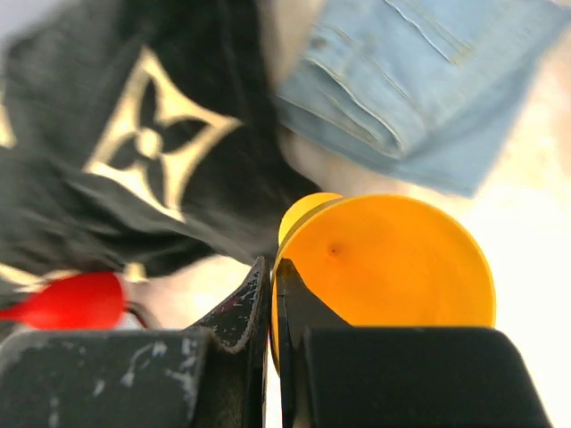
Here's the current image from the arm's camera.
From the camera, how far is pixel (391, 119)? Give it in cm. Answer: around 35.1cm
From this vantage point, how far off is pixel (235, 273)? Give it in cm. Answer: around 48.2cm
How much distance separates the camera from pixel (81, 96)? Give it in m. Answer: around 0.325m
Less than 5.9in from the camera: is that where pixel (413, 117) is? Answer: no
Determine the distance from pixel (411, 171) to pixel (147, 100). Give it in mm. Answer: around 267mm
